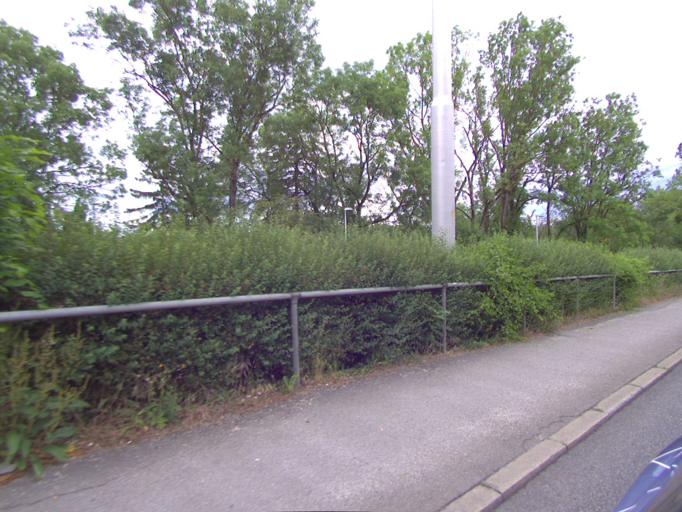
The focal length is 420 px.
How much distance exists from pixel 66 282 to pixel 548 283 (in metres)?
8.10

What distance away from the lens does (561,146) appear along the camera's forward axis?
121 feet

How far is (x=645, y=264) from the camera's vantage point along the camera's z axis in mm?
12298

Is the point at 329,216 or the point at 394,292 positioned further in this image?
the point at 329,216

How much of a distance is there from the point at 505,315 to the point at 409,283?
2.49 metres

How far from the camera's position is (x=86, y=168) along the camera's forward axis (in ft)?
109

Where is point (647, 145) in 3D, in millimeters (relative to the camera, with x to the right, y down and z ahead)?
(29527, -10269, 41943)

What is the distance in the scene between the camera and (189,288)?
3.55 metres

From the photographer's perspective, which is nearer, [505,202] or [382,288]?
[382,288]

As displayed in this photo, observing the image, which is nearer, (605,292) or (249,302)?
(249,302)

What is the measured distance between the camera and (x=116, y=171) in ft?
112

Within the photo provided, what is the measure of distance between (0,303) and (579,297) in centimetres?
945

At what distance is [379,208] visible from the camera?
30308 mm

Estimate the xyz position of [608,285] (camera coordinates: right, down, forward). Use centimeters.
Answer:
(638, 67, 1039)

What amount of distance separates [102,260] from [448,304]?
175 inches

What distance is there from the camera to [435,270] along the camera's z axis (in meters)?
5.93

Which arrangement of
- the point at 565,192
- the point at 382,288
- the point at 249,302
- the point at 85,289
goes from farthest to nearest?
the point at 565,192 → the point at 382,288 → the point at 249,302 → the point at 85,289

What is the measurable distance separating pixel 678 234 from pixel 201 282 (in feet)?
175

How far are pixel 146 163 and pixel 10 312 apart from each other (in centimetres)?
2156

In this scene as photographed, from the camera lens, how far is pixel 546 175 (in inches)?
1608

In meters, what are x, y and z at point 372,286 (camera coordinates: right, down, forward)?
(0.36, 0.33, 4.90)

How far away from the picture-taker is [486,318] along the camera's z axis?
270 inches

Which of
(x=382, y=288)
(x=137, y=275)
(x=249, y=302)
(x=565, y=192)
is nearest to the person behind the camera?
(x=137, y=275)
